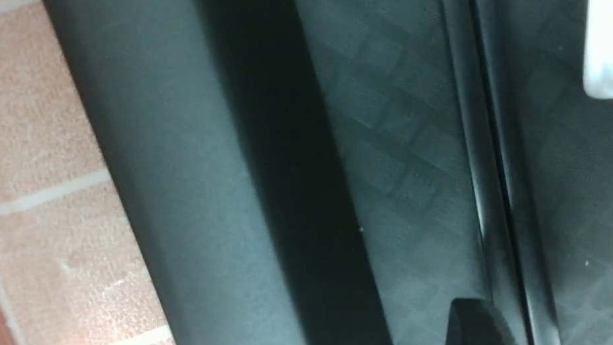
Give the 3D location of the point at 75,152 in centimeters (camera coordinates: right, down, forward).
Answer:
(-5.4, -0.4, 14.2)

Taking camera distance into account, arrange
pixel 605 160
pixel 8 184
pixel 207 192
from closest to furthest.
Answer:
pixel 207 192 → pixel 605 160 → pixel 8 184

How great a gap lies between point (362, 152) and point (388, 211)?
0.01m

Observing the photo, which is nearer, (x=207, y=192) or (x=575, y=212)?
(x=207, y=192)

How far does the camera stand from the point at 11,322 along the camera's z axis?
6.03 inches

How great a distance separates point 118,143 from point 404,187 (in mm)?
58

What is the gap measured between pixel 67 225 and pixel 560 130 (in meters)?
0.11

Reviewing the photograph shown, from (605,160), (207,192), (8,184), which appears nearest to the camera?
(207,192)

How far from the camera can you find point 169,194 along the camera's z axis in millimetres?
104

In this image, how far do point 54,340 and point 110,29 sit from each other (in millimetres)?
93

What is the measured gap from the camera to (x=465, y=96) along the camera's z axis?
121 millimetres

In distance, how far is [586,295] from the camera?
12.9cm

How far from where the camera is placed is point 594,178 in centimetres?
12.4

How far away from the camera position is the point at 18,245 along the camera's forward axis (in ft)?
0.48

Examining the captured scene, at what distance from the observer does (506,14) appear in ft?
0.38

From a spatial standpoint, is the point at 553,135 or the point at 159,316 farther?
the point at 159,316

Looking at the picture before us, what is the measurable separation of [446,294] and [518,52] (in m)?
0.05

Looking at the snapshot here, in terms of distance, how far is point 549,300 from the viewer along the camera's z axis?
130 millimetres

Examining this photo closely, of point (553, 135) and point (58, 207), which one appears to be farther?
point (58, 207)

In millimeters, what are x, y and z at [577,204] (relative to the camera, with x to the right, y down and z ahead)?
(57, 7, 125)

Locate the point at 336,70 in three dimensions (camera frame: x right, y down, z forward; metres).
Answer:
(0.006, -0.020, 0.121)

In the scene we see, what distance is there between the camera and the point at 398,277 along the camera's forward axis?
13.1 centimetres
